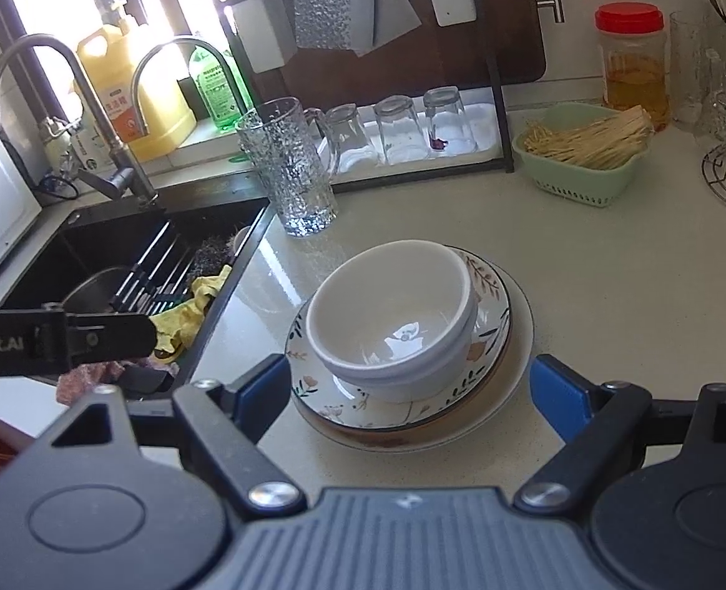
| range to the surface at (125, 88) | 72.6 centimeters. |
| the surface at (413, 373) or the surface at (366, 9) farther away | The surface at (366, 9). |
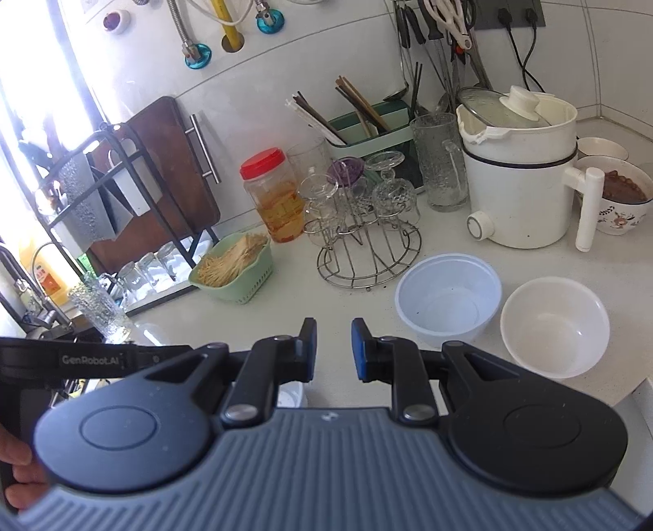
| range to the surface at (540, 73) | 51.6 centimeters. |
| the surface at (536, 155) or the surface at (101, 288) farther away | The surface at (101, 288). |
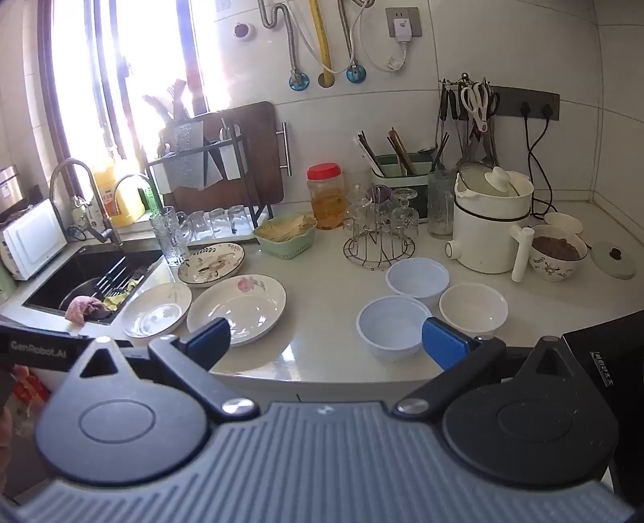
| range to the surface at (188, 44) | 68.0 centimeters. |
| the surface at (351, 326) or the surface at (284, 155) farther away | The surface at (284, 155). |
